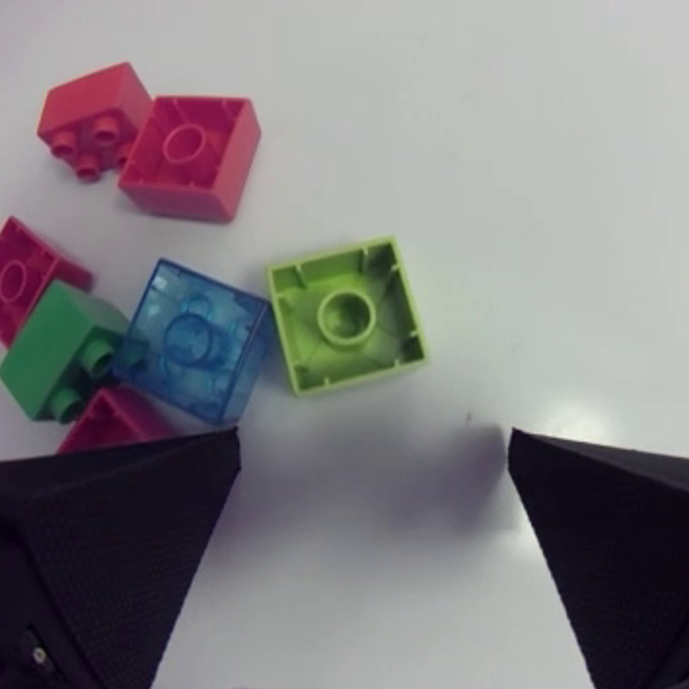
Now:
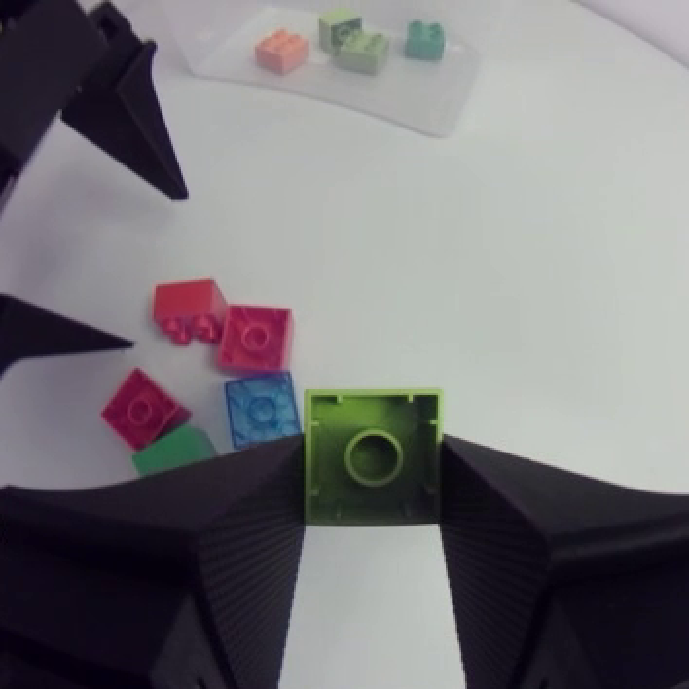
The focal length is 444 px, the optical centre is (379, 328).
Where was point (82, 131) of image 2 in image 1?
out of view
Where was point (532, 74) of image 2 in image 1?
out of view
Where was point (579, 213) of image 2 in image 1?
[655, 35]
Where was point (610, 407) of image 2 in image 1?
out of view
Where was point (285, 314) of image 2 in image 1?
[238, 106]
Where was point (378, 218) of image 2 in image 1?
[389, 3]
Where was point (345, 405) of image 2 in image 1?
moved
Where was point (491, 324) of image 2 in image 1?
[566, 139]
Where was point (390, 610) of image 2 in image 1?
[416, 604]
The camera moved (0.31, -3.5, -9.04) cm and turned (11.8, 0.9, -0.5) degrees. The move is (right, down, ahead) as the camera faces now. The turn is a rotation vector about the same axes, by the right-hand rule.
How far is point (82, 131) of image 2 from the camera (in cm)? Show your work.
Match in image 1: out of view, so can't triangulate
Estimated depth ≈ 15.4 cm
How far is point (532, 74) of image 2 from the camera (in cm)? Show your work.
Match in image 1: out of view, so can't triangulate
Estimated depth ≈ 33.5 cm
